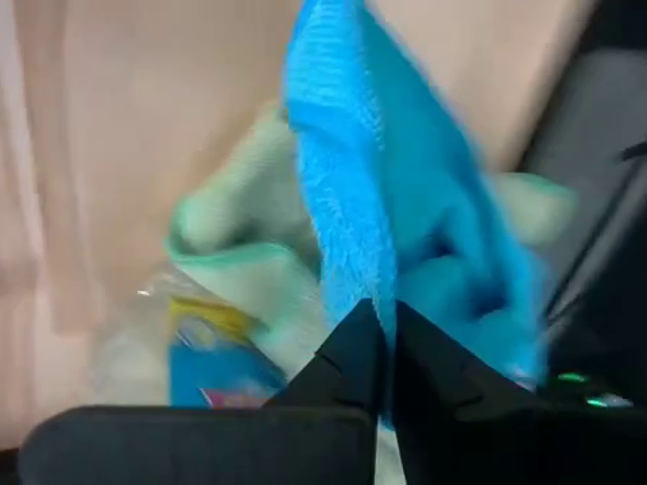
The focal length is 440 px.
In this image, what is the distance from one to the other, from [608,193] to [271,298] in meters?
0.256

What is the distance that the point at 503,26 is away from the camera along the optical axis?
0.200 metres

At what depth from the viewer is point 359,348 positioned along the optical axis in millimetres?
76

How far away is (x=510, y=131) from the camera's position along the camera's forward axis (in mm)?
237

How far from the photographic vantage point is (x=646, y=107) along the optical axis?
0.262 m

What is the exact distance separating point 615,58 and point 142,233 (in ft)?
0.869

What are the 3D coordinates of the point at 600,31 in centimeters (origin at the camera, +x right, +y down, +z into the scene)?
(14.5, -11.1, 22.0)

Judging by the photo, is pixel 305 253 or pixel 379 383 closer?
pixel 379 383

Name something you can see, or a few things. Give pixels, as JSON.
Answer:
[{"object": "blue towel", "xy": [376, 202]}]

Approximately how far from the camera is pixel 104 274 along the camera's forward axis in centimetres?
20.5

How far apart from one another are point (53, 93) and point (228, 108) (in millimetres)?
61

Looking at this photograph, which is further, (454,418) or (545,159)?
(545,159)

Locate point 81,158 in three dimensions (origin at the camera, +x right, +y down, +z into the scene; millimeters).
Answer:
(-94, -33, 174)

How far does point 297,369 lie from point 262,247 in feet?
0.180

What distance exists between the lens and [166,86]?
0.170m

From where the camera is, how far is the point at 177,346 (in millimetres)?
164

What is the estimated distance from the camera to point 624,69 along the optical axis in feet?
0.785

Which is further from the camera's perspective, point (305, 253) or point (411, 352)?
point (305, 253)
